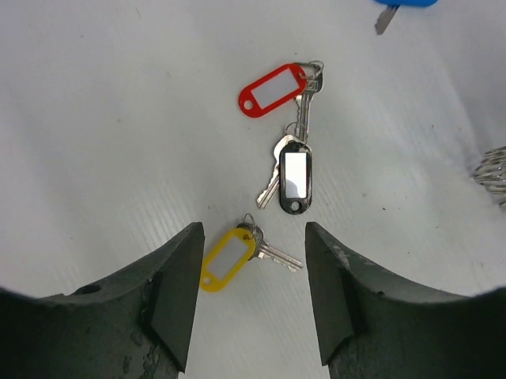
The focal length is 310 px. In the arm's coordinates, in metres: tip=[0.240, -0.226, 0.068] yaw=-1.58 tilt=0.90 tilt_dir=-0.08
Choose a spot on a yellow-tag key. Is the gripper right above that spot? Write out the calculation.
Yellow-tag key: pixel (237, 253)
Spot straight below the gripper: (246, 219)
Gap right in the picture ≈ -0.006 m
Gap up in the picture ≈ -0.022 m
Picture right, in the arm's axes = (cos(yaw), sin(yaw)) = (cos(-1.58), sin(-1.58)) = (-0.009, -1.000)
Picture up, in the arm's axes = (-sin(yaw), cos(yaw)) = (1.000, -0.009)
Move = gap right × picture right + gap up × picture up = -0.006 × (-0.009, -1.000) + (-0.022) × (1.000, -0.009) = (-0.022, 0.006) m
Target = tip + move = (0.240, -0.226) + (-0.022, 0.006) = (0.218, -0.220) m
Length of the move = √((-0.022)² + 0.006²) = 0.023 m
Lined up (within 0.02 m)? 0.023 ≥ 0.02, so no
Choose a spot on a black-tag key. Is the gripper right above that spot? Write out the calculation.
Black-tag key: pixel (295, 180)
Spot straight below the gripper: (246, 219)
Gap right in the picture ≈ 0.033 m
Gap up in the picture ≈ 0.026 m
Picture right, in the arm's axes = (cos(yaw), sin(yaw)) = (cos(-1.58), sin(-1.58)) = (-0.009, -1.000)
Picture up, in the arm's axes = (-sin(yaw), cos(yaw)) = (1.000, -0.009)
Move = gap right × picture right + gap up × picture up = 0.033 × (-0.009, -1.000) + 0.026 × (1.000, -0.009) = (0.026, -0.033) m
Target = tip + move = (0.240, -0.226) + (0.026, -0.033) = (0.266, -0.259) m
Length of the move = √(0.026² + (-0.033)²) = 0.042 m
Lined up (within 0.02 m)? 0.042 ≥ 0.02, so no
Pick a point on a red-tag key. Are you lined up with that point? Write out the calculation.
Red-tag key: pixel (276, 88)
Spot straight below the gripper: (246, 219)
Gap right in the picture ≈ 0.020 m
Gap up in the picture ≈ 0.086 m
Picture right, in the arm's axes = (cos(yaw), sin(yaw)) = (cos(-1.58), sin(-1.58)) = (-0.009, -1.000)
Picture up, in the arm's axes = (-sin(yaw), cos(yaw)) = (1.000, -0.009)
Move = gap right × picture right + gap up × picture up = 0.020 × (-0.009, -1.000) + 0.086 × (1.000, -0.009) = (0.086, -0.021) m
Target = tip + move = (0.240, -0.226) + (0.086, -0.021) = (0.326, -0.247) m
Length of the move = √(0.086² + (-0.021)²) = 0.089 m
Lined up (within 0.02 m)? 0.089 ≥ 0.02, so no
